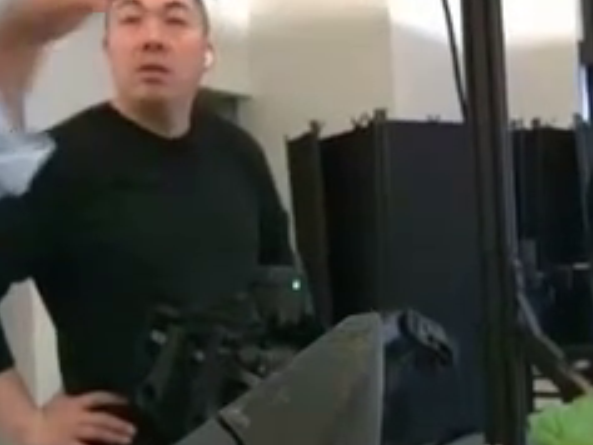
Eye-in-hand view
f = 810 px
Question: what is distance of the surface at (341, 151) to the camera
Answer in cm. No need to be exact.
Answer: Approximately 457 centimeters.

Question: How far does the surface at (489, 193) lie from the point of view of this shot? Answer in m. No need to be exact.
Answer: The depth is 0.81 meters.

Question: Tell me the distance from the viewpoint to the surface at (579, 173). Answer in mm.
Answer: Around 3444 millimeters.

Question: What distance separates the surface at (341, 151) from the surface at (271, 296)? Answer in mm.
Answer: Best guess: 3663 millimeters.

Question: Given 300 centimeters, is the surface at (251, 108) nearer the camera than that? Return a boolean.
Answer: False

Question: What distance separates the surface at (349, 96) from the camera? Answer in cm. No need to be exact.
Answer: The camera is 486 centimeters from the surface at (349, 96).

